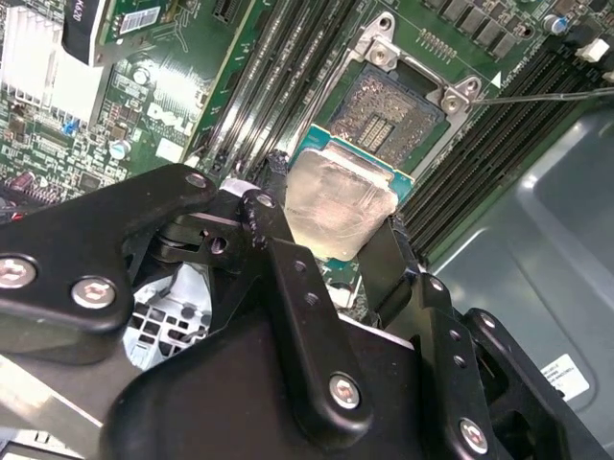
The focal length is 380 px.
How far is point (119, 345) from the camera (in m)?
0.064
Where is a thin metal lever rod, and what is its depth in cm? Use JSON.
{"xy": [547, 97], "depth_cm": 19.4}
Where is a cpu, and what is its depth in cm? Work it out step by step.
Pixel: (341, 201)
Edges: (287, 174), (379, 225)
Apparent size = sqrt((379 - 287)^2 + (225 - 174)^2) = 105 px
Real size: about 4.1 cm
Distance = focal length * real size / apparent size = 380 * 4.1 / 105 = 14.8 cm
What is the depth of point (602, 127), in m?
0.195
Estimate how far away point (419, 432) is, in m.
0.070
